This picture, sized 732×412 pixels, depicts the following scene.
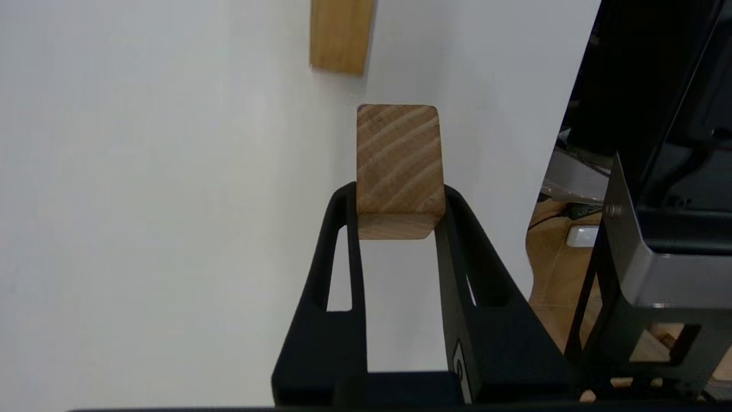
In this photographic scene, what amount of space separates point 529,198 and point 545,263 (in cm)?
98.4

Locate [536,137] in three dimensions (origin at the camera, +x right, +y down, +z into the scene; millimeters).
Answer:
(127, -57, 284)

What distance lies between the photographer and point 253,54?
9.38 inches

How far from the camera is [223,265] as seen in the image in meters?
0.300

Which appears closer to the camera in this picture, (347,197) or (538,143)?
(347,197)

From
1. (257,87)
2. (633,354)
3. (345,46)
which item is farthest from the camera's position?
(633,354)

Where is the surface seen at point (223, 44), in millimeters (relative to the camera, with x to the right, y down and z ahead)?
(-95, -106, 234)

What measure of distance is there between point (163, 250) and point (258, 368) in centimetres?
14.5

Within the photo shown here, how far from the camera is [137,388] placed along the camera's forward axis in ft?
1.134

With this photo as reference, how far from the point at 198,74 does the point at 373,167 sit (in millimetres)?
192

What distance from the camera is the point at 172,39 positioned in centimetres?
23.0

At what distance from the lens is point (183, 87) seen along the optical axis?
0.242m

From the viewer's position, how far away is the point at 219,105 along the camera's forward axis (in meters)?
0.249

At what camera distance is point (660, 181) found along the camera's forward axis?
297 millimetres

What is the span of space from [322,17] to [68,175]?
8.39 inches

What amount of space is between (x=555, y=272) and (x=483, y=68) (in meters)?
1.103

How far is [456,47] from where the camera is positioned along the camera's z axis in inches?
9.87

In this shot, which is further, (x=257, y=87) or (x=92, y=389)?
(x=92, y=389)

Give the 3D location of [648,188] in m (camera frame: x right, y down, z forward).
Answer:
(0.227, -0.019, 0.300)

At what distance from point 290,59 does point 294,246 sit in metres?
0.141

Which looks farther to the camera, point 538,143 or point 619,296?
point 619,296

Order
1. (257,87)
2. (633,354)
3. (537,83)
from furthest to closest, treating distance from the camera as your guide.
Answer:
1. (633,354)
2. (537,83)
3. (257,87)

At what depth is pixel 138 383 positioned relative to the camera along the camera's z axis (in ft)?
1.125
